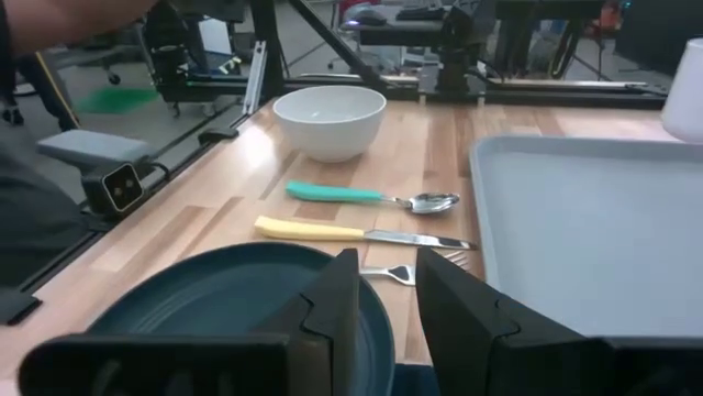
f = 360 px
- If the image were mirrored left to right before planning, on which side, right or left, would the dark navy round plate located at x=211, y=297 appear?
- right
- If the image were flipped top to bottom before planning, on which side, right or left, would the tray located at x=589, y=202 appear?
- right
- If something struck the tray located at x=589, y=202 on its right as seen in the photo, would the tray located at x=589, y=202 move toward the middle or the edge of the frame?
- the middle
